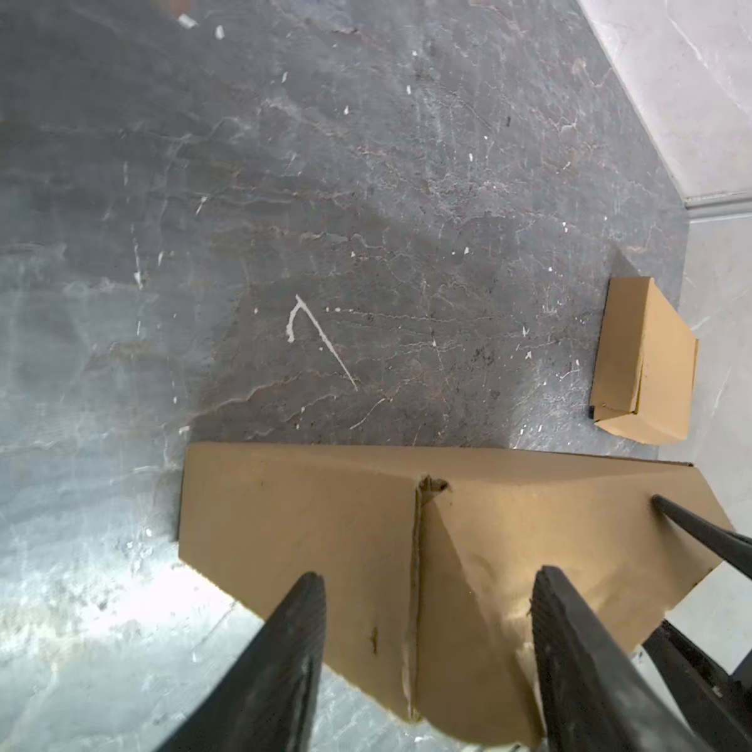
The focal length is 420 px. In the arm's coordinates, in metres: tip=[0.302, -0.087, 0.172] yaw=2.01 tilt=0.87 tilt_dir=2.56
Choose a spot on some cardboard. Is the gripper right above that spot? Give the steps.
Cardboard: pixel (428, 531)
Spot straight below the gripper: (425, 598)
Gap right in the picture ≈ 0.004 m
Gap up in the picture ≈ 0.011 m
Picture right, in the arm's axes = (cos(yaw), sin(yaw)) = (cos(2.01), sin(2.01)) = (-0.425, 0.905)
Picture up, in the arm's axes = (-sin(yaw), cos(yaw)) = (-0.905, -0.425)
Move = gap right × picture right + gap up × picture up = 0.004 × (-0.425, 0.905) + 0.011 × (-0.905, -0.425) = (-0.012, -0.001) m
Goal = tip + move = (0.302, -0.087) + (-0.012, -0.001) = (0.290, -0.088) m
Length of the move = √((-0.012)² + (-0.001)²) = 0.012 m
Lined up (within 0.02 m)? 0.012 < 0.02, so yes
